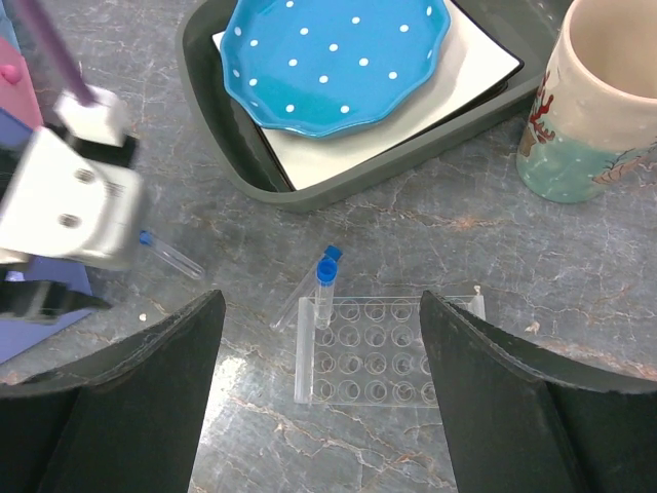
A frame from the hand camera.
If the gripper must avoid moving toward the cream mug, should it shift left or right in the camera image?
left
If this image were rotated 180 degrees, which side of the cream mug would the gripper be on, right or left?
right
